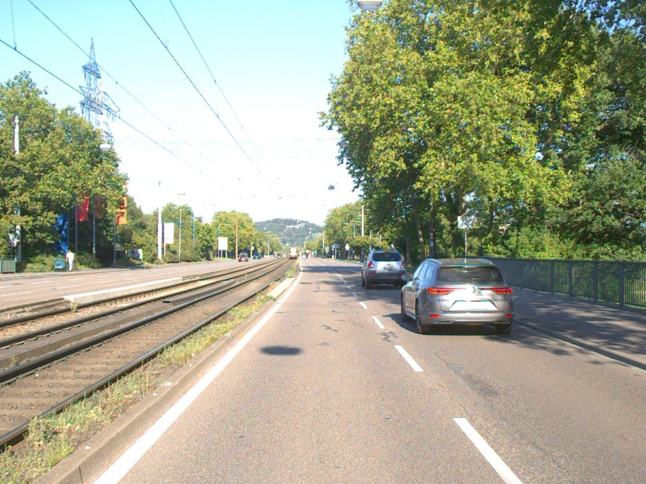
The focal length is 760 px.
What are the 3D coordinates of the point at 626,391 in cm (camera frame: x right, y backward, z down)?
(345, -859, 162)

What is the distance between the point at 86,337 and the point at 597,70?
13.3 m

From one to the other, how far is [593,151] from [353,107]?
18.8 m

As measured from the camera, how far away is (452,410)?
761 cm

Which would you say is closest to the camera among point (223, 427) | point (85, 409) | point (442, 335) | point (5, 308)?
point (223, 427)

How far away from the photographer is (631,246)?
4925 centimetres

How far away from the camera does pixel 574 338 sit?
13724 millimetres

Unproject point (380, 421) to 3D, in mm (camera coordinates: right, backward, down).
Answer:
(525, -6998, 1580)

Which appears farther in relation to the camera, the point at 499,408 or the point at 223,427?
the point at 499,408

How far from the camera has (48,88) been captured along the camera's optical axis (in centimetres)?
6599

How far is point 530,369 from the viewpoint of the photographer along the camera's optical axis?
33.6 ft

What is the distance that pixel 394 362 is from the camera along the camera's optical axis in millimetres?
10925

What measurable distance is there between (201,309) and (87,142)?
47438mm

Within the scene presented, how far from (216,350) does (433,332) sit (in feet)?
15.7

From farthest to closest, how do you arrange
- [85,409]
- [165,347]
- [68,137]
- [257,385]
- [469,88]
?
1. [68,137]
2. [469,88]
3. [165,347]
4. [257,385]
5. [85,409]

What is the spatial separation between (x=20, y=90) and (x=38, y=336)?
52376 millimetres

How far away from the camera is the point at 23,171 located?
5817cm

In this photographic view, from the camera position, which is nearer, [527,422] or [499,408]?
[527,422]

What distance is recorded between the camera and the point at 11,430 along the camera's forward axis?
767 cm

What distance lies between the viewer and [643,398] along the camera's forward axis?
8.18 metres

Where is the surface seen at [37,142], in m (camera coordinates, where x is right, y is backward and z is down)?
(-22.83, -61.77, -7.62)

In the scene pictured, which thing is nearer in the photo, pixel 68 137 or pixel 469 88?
pixel 469 88

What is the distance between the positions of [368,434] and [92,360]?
7.22 m
